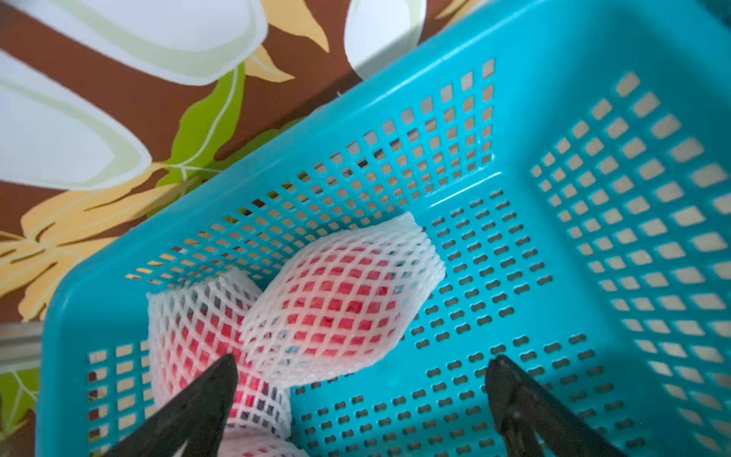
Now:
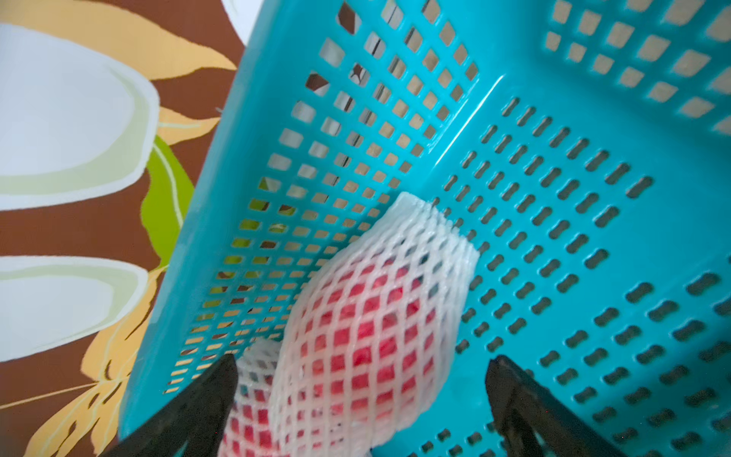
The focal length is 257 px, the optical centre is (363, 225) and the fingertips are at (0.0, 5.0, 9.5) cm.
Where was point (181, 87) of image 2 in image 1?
[284, 40]
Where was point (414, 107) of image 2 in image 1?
[445, 161]
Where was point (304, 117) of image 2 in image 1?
[386, 131]
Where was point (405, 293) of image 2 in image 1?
[396, 278]
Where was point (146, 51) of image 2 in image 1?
[280, 4]
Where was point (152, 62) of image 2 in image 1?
[278, 13]
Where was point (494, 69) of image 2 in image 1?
[498, 165]
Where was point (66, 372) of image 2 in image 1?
[6, 213]
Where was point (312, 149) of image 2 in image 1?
[375, 152]
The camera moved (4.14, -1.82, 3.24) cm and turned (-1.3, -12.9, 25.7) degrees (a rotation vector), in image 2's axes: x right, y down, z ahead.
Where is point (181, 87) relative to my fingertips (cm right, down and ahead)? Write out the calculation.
Match in image 1: (284, 40)
Lens distortion: small
Corrected for the turn = (284, 40) rotated by (1.3, 12.9, -25.7) degrees = (274, 83)
Disparity in x = 274 − 181 = 93 px
Pixels from centre = 274 − 363 = -89 px
Depth = (focal length × move right − pixels from centre × move ahead) / disparity = (257 × 4.14 − (-89) × 3.24) / 93 = (1063.98 − (-288.36)) / 93 = 1352.34 / 93 = 14.5 cm
Right of the camera ≈ -10.3 cm
Down from the camera ≈ -7.3 cm
From the fingertips = (right, down, depth) − fingertips = (-10.3, -7.3, 14.5) − (0.0, 5.0, 9.5) = (-10.3, -12.3, 5.0) cm
Between the fingers? no
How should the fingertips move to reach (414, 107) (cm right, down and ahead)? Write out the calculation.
Match in image 1: (445, 161)
Lens distortion: small
Corrected for the turn = (445, 161) rotated by (1.3, 12.9, -25.7) degrees = (471, 103)
Disparity in x = 471 − 414 = 57 px
Pixels from centre = 471 − 363 = 108 px
Depth = (focal length × move right − pixels from centre × move ahead) / disparity = (257 × 4.14 − 108 × 3.24) / 57 = (1063.98 − 349.92) / 57 = 714.06 / 57 = 12.5 cm
Right of the camera ≈ 2.5 cm
Down from the camera ≈ -5.4 cm
From the fingertips = (right, down, depth) − fingertips = (2.5, -5.4, 12.5) − (0.0, 5.0, 9.5) = (2.5, -10.4, 3.0) cm
Between the fingers? no
